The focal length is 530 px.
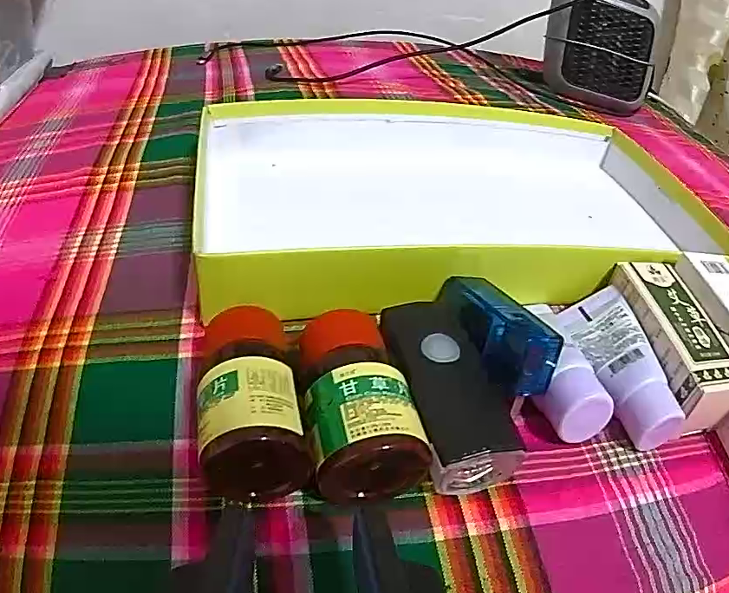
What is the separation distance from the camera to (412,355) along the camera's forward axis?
17.0 cm

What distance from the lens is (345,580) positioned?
13.2cm

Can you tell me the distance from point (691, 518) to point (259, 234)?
0.712ft

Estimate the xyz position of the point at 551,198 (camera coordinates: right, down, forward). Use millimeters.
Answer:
(113, -62, 307)

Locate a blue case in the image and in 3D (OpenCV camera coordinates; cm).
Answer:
(510, 333), at (4.8, 1.1, 17.0)

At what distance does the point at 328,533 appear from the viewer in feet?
0.47

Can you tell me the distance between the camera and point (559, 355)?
0.543 feet

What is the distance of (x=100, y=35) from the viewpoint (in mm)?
635

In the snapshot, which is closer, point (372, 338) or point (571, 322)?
point (372, 338)

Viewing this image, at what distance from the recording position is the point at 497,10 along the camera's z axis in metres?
0.76

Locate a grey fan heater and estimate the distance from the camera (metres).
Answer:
[602, 38], 0.461 metres

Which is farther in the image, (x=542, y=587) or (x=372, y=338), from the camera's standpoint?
(x=372, y=338)

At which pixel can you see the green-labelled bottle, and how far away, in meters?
[365,415], 0.139 meters

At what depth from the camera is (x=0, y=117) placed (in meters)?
0.41

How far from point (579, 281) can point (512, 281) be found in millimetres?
34

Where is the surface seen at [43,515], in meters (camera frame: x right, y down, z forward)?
(-0.099, 0.065, 0.133)

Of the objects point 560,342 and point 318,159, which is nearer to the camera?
point 560,342

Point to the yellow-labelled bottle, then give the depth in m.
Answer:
[248,411], 0.135 m

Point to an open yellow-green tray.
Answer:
[224, 285]

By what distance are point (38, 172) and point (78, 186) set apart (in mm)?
46

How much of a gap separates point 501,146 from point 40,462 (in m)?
0.32

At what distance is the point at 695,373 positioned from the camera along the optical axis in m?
0.17
